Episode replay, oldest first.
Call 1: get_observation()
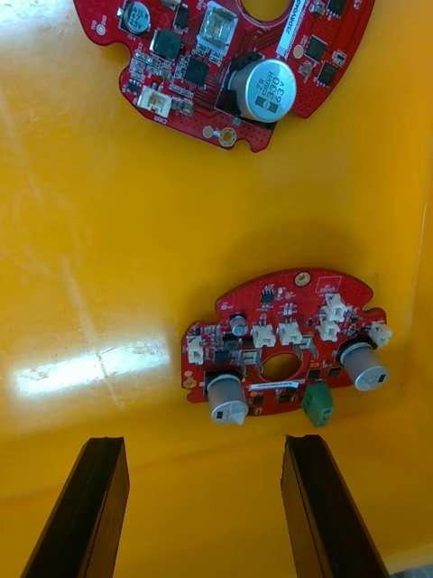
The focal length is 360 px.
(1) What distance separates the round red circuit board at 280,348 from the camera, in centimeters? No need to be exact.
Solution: 16
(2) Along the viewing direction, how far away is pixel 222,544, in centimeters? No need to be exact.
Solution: 15
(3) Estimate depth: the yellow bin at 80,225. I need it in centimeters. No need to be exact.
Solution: 13
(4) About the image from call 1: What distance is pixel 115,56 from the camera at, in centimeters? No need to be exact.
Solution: 11
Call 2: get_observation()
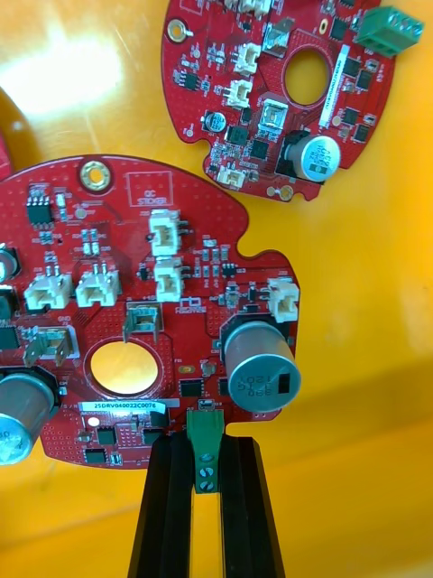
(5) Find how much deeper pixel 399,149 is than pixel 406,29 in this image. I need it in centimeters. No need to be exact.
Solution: 3
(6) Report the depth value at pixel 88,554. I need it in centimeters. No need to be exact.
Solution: 20
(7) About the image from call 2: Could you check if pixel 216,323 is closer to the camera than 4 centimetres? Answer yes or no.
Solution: no
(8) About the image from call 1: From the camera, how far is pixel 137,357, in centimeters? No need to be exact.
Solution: 16
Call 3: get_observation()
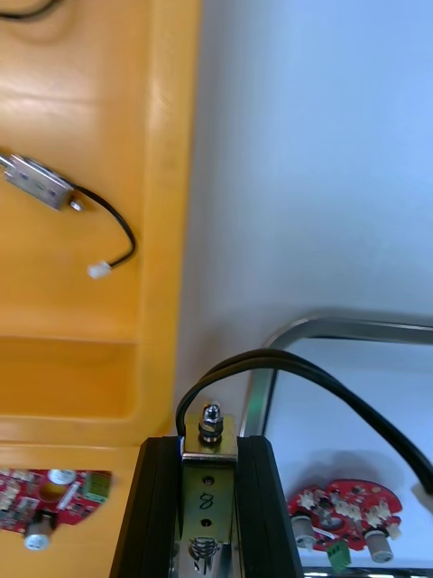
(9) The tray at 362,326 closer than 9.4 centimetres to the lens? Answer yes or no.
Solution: no
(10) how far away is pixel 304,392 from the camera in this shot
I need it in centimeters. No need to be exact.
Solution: 24
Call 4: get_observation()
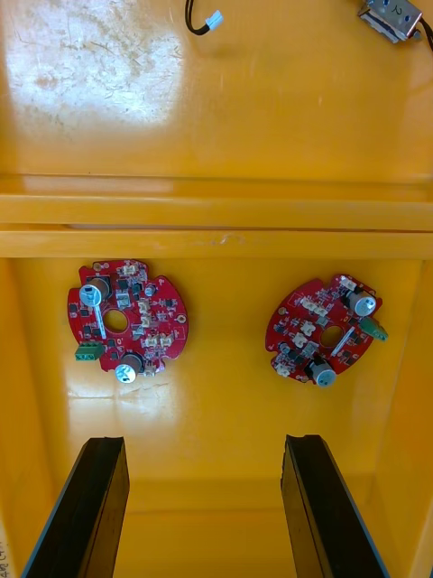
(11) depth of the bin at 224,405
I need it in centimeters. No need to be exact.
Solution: 30
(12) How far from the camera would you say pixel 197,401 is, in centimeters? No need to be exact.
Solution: 30
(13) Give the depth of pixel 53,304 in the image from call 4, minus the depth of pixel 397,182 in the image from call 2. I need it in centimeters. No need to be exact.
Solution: 11
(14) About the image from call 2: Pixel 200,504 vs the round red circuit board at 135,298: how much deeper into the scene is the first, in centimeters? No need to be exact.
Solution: 11
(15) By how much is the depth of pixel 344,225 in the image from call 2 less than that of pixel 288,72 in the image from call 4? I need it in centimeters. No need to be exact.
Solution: 6
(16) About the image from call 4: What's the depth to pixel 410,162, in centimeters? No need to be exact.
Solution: 24
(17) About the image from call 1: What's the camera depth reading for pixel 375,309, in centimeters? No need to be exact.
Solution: 15
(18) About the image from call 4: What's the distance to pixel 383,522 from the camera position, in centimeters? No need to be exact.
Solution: 32
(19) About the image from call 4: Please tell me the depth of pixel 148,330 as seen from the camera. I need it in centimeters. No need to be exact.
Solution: 26
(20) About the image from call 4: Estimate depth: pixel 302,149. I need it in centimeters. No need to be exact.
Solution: 23
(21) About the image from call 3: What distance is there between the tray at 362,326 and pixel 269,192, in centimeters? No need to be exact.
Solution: 9
